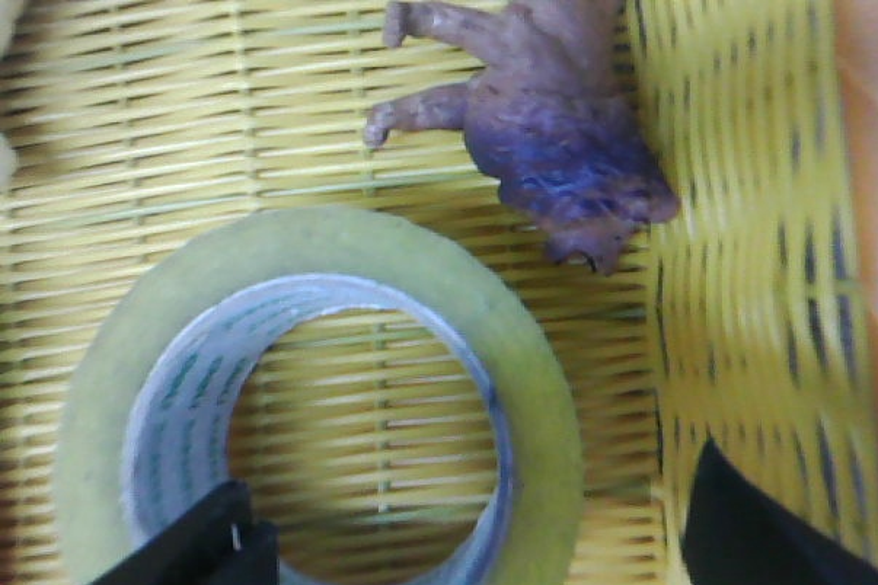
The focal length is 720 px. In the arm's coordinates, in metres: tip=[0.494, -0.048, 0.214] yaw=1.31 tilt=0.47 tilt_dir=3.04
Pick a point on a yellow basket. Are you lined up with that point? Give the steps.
Yellow basket: at (762, 326)
Where the gripper would land: (491, 501)
Gap right in the image ≈ 0.061 m
Gap up in the image ≈ 0.036 m
Image right, in the arm's axes = (cos(yaw), sin(yaw)) = (cos(1.31), sin(1.31)) = (0.258, 0.966)
Image up, in the arm's axes = (-sin(yaw), cos(yaw)) = (-0.966, 0.258)
Move = gap right * image right + gap up * image up = 0.061 * (0.258, 0.966) + 0.036 * (-0.966, 0.258) = (-0.019, 0.068) m
Goal = tip + move = (0.494, -0.048) + (-0.019, 0.068) = (0.475, 0.020) m
Distance to move = sqrt((-0.019)^2 + 0.068^2) = 0.071 m
Lined up (within 0.02 m)? 0.071 >= 0.02, so no
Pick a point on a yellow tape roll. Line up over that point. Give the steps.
Yellow tape roll: at (156, 384)
Where the gripper would land: (491, 501)
Gap right in the image ≈ -0.071 m
Gap up in the image ≈ 0.026 m
Image right, in the arm's axes = (cos(yaw), sin(yaw)) = (cos(1.31), sin(1.31)) = (0.258, 0.966)
Image up, in the arm's axes = (-sin(yaw), cos(yaw)) = (-0.966, 0.258)
Move = gap right * image right + gap up * image up = -0.071 * (0.258, 0.966) + 0.026 * (-0.966, 0.258) = (-0.043, -0.062) m
Goal = tip + move = (0.494, -0.048) + (-0.043, -0.062) = (0.451, -0.110) m
Distance to move = sqrt((-0.043)^2 + (-0.062)^2) = 0.075 m
Lined up before moving (within 0.02 m)? 0.075 >= 0.02, so no
